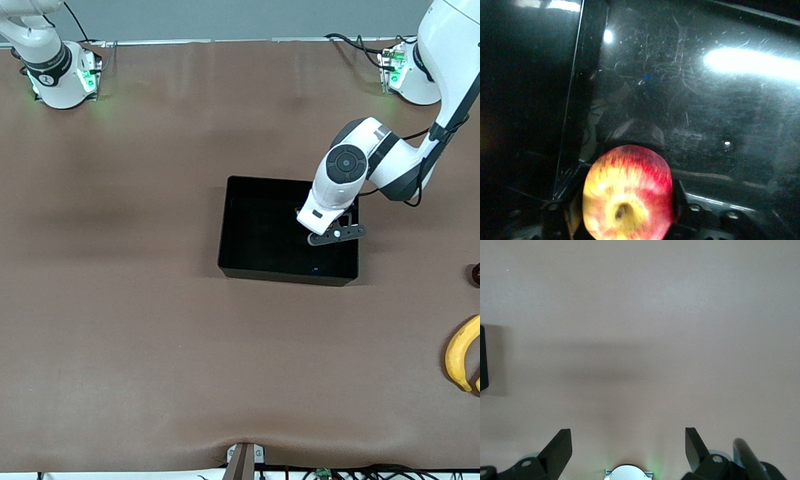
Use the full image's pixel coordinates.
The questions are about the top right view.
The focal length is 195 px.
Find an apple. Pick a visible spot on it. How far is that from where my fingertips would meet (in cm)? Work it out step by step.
Where the fingertips would meet: at (629, 195), depth ~ 16.4 cm
Apple: at (628, 192), depth ~ 11.9 cm
Forward = object depth - fingertip depth = 11.9 - 16.4 = -4.5 cm
Right of the fingertips ~ 0.2 cm
Down from the fingertips ~ -1.9 cm
Straight-line distance = sqrt(forward**2 + right**2 + down**2) = sqrt((-4.5)**2 + 0.2**2 + (-1.9)**2) = 4.9 cm
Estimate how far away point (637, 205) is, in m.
0.12
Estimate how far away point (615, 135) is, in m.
0.18
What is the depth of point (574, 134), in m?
0.18
